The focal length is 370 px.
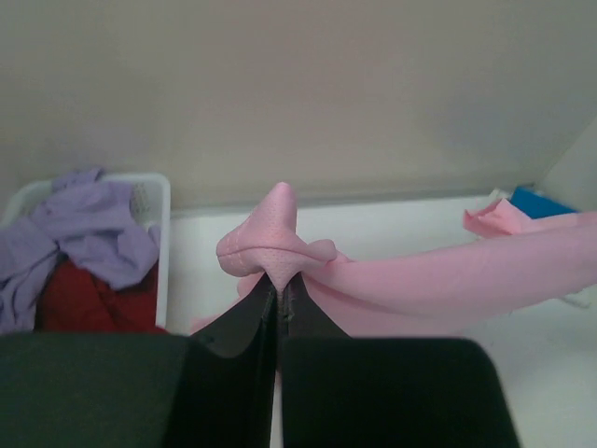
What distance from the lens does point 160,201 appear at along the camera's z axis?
67.6cm

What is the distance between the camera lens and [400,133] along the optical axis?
74.0cm

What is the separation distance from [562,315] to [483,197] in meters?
0.320

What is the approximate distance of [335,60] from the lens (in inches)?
23.14

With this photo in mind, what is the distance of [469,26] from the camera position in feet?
1.910

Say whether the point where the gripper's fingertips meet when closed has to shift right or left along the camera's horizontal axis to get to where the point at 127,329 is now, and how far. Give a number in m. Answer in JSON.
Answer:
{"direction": "left", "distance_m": 0.253}

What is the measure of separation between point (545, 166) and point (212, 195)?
0.820 m

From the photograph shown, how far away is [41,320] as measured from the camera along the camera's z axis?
21.56 inches

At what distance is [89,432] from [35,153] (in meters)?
0.749

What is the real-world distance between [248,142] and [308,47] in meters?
0.204

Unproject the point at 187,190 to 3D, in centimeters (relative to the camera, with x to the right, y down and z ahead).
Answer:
(-22.8, -7.5, 75.6)

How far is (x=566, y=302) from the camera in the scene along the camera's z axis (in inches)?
28.60

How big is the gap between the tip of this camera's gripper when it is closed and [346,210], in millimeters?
688

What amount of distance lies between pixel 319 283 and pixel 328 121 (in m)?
0.566

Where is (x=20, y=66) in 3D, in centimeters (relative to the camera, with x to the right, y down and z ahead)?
(-39.1, -22.6, 51.1)

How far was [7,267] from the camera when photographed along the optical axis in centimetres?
54.0

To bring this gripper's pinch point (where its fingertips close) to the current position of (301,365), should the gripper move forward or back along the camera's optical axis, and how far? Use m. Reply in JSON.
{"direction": "back", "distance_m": 0.117}

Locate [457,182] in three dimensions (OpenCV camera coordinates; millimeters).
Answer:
(392, -111, 899)

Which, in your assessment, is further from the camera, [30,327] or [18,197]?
[18,197]

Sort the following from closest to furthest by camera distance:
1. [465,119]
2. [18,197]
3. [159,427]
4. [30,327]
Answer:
[159,427] → [30,327] → [18,197] → [465,119]

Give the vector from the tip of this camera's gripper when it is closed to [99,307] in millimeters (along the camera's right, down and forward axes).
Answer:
(-298, 105, 405)

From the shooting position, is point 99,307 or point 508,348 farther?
point 508,348

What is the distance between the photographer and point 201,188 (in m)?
0.756

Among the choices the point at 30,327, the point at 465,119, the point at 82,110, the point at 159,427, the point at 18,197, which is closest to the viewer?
the point at 159,427

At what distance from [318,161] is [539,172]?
0.602 m

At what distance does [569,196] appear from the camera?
899mm
